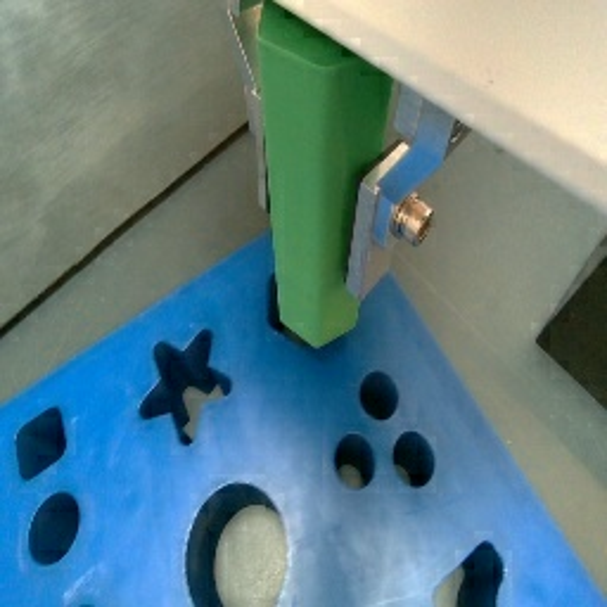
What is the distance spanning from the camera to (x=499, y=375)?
229mm

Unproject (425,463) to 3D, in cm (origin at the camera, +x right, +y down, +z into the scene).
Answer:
(6.1, 5.6, 17.6)

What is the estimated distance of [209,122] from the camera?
30.4cm

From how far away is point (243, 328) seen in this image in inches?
7.69

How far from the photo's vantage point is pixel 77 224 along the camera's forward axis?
0.883 ft

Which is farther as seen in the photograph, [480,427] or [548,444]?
[548,444]

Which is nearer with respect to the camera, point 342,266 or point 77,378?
point 342,266

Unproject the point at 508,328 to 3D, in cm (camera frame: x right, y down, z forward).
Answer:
(13.8, 1.1, 24.0)

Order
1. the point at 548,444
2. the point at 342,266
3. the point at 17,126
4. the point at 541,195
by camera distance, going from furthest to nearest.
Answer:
1. the point at 541,195
2. the point at 17,126
3. the point at 548,444
4. the point at 342,266

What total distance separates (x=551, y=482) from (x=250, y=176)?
25.6 cm

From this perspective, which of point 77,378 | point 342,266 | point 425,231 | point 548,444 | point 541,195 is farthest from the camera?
point 541,195

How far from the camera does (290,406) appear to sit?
177mm

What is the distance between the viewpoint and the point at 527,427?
21.6cm

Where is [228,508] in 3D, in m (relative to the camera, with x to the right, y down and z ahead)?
(-0.035, 0.079, 0.193)

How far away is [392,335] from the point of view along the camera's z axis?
189 millimetres

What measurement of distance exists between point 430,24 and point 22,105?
280mm

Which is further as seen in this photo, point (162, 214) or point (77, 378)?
point (162, 214)

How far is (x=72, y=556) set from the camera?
0.158m

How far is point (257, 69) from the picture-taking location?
12.2 centimetres

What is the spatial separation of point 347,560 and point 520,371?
150 mm

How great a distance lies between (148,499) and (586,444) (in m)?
0.237

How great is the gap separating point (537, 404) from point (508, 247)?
88 millimetres

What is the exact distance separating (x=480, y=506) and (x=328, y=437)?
0.221 feet
